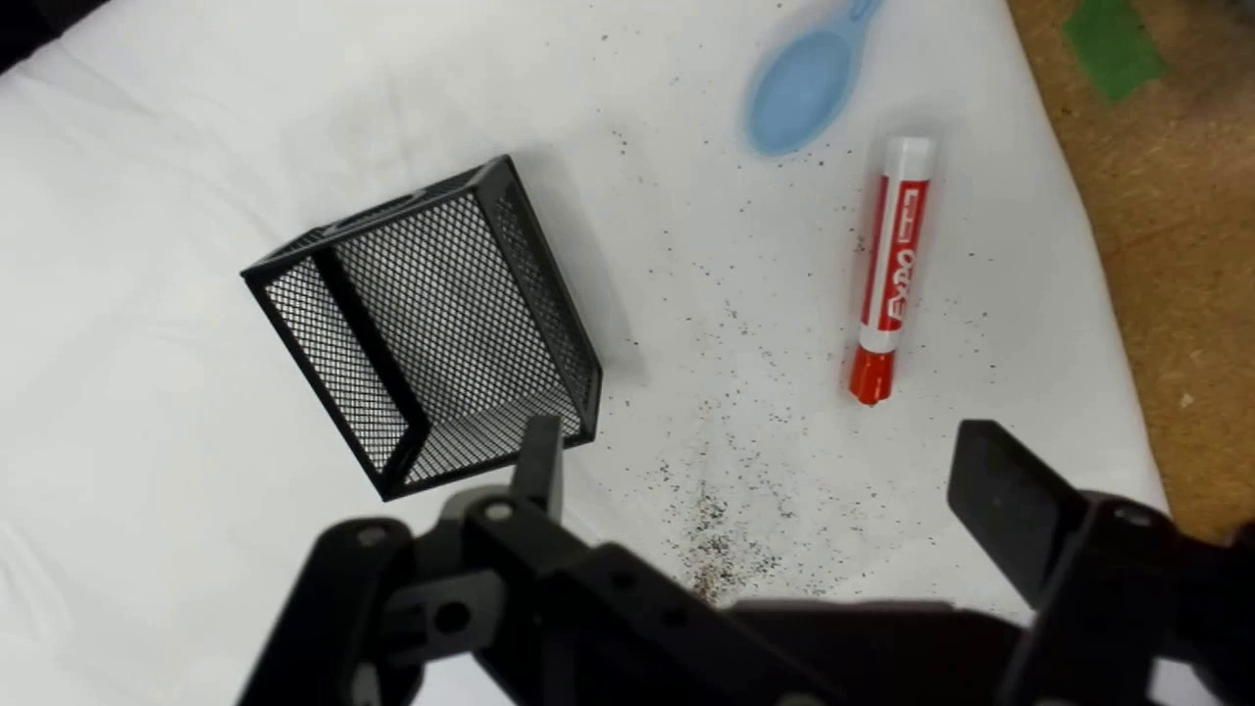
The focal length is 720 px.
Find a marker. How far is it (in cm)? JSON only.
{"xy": [913, 150], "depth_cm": 28.4}
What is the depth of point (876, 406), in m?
0.342
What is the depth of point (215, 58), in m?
0.291
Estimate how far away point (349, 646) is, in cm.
8.5
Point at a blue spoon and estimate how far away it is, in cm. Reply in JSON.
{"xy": [804, 86], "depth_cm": 27.9}
